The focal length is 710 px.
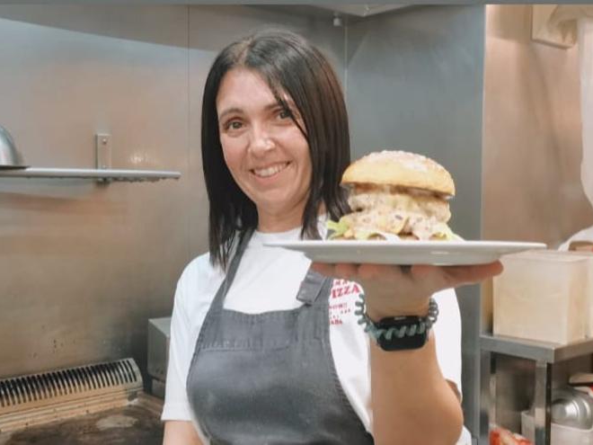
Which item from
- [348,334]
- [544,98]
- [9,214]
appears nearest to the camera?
[348,334]

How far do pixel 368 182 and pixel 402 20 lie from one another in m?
1.70

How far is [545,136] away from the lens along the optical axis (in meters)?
2.51

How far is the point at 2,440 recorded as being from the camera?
74.3 inches

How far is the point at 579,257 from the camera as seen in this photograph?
7.17ft

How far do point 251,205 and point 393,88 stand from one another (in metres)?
1.42

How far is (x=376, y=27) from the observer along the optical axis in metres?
2.77

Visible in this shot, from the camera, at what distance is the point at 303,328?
119 centimetres

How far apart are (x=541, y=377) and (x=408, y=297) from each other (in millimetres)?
1516

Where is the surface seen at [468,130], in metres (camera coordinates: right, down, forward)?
(0.55, -0.30, 2.33)

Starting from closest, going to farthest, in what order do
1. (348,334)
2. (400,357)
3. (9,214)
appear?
(400,357)
(348,334)
(9,214)

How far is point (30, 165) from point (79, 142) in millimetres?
181

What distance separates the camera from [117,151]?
2305 millimetres

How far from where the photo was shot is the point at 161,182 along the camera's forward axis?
2434 mm

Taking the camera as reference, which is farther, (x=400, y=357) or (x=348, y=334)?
(x=348, y=334)

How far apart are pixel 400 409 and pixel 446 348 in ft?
0.57

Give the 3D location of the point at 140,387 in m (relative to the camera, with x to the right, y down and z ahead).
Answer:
(-0.50, 0.53, 2.26)

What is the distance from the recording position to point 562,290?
2.11m

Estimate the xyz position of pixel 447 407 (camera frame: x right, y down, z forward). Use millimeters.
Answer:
(198, 243, 944)

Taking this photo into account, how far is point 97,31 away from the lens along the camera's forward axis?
7.41ft

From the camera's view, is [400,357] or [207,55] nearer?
[400,357]

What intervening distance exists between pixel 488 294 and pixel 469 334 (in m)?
0.14

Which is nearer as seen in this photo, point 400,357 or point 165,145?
point 400,357
